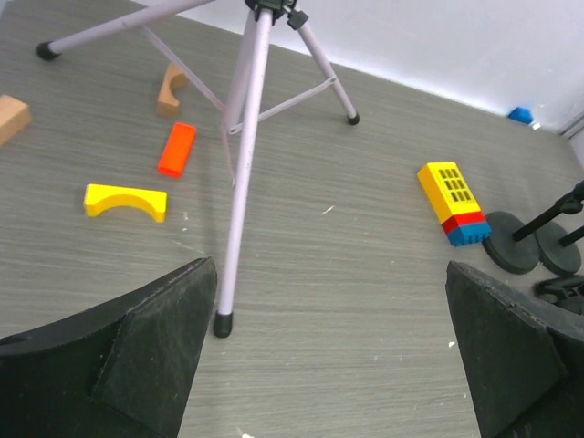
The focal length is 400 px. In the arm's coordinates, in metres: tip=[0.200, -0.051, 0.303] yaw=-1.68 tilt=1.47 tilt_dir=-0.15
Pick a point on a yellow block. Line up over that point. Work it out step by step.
Yellow block: pixel (104, 196)
Spot straight below the gripper: (213, 396)
Gap right in the picture ≈ -0.142 m
Gap up in the picture ≈ 0.177 m
Picture right, in the arm's axes = (cos(yaw), sin(yaw)) = (cos(-1.68), sin(-1.68)) = (-0.109, -0.994)
Picture up, in the arm's axes = (-sin(yaw), cos(yaw)) = (0.994, -0.109)
Move = gap right * picture right + gap up * picture up = -0.142 * (-0.109, -0.994) + 0.177 * (0.994, -0.109) = (0.191, 0.122) m
Target = tip + move = (0.200, -0.051) + (0.191, 0.122) = (0.391, 0.071) m
Length of the move = sqrt(0.191^2 + 0.122^2) = 0.227 m
Already lined up (within 0.02 m)? 0.227 >= 0.02, so no
